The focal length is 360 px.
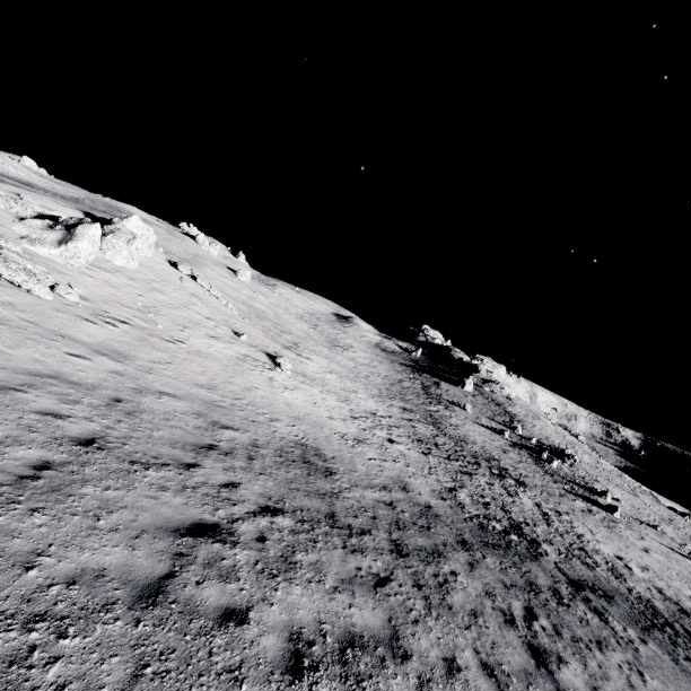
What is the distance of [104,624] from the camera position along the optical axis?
409 cm

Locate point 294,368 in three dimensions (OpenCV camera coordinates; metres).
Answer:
(-4.17, 1.92, 29.28)

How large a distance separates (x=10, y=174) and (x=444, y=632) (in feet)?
194

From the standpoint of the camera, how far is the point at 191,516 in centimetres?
690

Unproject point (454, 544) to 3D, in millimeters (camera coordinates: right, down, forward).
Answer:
(3875, 7105, 12867)

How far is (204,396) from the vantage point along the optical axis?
47.7 ft

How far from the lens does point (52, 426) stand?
23.9 feet

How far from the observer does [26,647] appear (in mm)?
3498

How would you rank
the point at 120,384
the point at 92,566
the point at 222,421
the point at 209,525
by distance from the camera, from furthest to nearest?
the point at 222,421 > the point at 120,384 > the point at 209,525 > the point at 92,566

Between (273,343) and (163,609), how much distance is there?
2837cm

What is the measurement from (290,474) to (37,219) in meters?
18.5

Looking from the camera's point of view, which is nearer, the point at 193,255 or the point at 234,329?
the point at 234,329

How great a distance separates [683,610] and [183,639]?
2529 cm

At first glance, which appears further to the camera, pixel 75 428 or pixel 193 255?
pixel 193 255

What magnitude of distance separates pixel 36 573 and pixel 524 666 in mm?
8969

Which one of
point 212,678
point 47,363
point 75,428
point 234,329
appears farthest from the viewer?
point 234,329

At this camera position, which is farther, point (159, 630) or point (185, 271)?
point (185, 271)

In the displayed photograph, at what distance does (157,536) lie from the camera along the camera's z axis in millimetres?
5906

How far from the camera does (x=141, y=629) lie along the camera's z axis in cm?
426

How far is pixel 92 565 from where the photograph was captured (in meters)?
4.77

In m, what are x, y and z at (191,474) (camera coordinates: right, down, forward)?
(-3.62, 3.04, 8.45)

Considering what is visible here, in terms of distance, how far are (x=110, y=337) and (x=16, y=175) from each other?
149ft

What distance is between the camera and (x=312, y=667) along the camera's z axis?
4.91 metres
